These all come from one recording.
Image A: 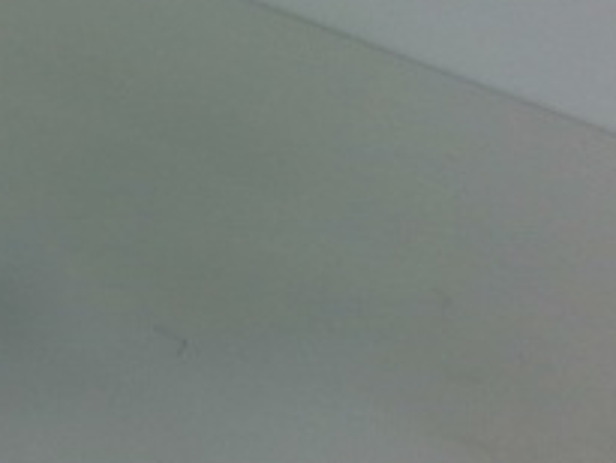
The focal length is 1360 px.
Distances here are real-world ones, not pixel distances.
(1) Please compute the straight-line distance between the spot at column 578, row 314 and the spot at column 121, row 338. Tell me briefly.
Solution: My estimate is 18.1 cm.
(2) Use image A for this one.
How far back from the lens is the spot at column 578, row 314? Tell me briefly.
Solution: Around 55.4 cm.
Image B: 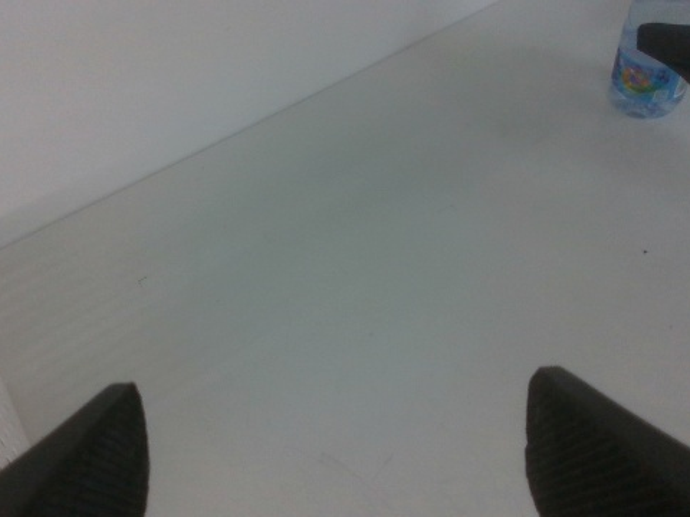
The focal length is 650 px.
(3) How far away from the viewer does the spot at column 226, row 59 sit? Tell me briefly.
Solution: 61.0 cm.
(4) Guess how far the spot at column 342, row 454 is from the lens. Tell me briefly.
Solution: 44.2 cm.
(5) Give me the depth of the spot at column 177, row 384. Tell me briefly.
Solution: Somewhere near 49.2 cm.
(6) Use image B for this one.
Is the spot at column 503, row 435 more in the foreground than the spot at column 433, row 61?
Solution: yes
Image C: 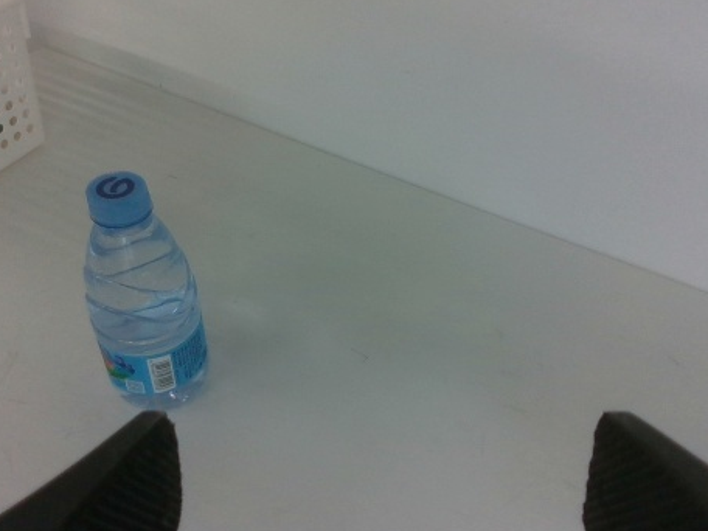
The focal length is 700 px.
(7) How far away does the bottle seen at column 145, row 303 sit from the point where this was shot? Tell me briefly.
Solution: That's 39.6 cm.
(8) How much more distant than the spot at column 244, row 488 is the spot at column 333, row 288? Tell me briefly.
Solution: The spot at column 333, row 288 is farther by 13.5 cm.
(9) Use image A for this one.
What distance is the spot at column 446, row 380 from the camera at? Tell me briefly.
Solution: It's 52.2 cm away.
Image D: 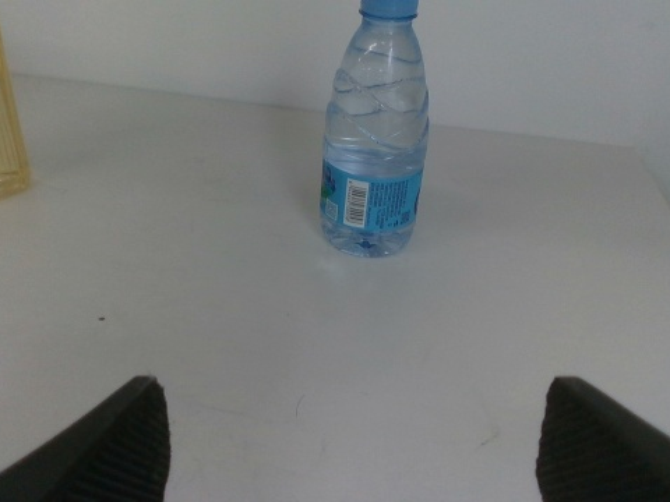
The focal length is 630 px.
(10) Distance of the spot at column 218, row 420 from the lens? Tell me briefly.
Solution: Looks like 30.1 cm.
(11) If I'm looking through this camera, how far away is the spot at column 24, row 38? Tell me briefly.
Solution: Maybe 63.6 cm.
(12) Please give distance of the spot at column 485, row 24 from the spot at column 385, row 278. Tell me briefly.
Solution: Roughly 29.0 cm in a straight line.
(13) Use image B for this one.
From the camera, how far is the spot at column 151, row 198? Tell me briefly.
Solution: That's 62.3 cm.
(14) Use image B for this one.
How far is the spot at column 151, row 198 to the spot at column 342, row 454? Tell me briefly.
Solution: approx 32.2 cm
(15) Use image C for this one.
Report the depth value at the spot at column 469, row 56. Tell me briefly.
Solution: Close to 56.3 cm.
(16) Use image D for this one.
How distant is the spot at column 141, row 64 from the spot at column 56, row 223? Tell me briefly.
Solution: Estimated: 26.4 cm.
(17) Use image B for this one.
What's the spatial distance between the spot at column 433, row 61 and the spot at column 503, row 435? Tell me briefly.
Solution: roughly 41.7 cm
